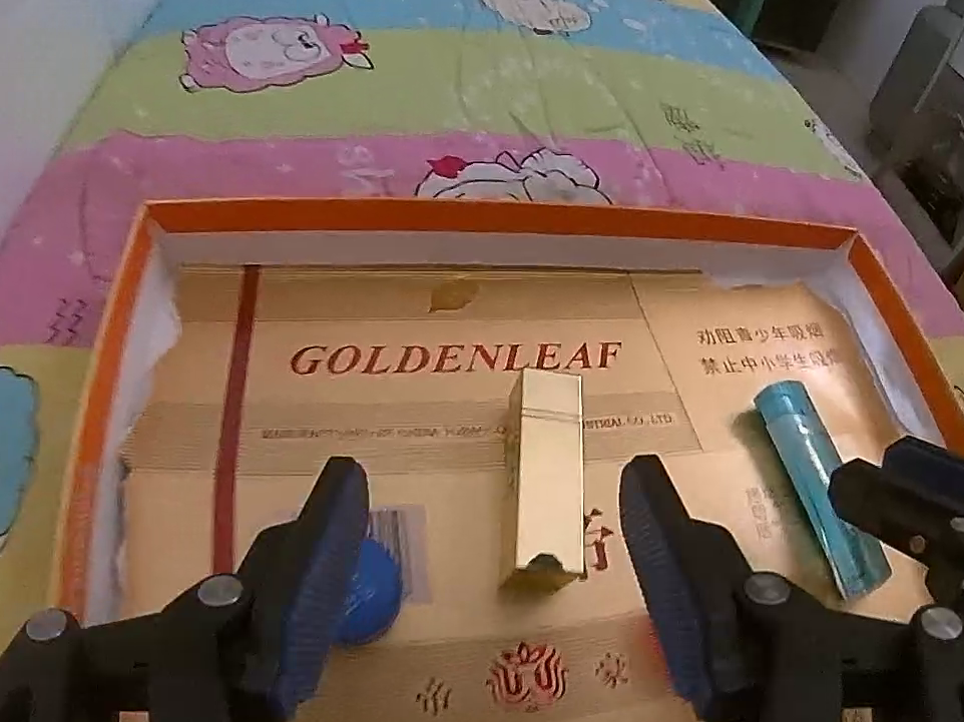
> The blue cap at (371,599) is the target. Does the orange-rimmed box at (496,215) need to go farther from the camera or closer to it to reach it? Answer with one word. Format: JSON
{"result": "closer"}
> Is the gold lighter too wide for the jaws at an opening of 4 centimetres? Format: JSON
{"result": false}
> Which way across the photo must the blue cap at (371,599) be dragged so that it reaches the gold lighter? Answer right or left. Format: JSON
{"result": "right"}
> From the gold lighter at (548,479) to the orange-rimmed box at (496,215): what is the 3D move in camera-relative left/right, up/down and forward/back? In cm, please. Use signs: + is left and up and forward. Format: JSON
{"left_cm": 1.4, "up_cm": 7.8, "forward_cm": 5.9}
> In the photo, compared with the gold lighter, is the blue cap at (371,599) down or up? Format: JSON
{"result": "down"}
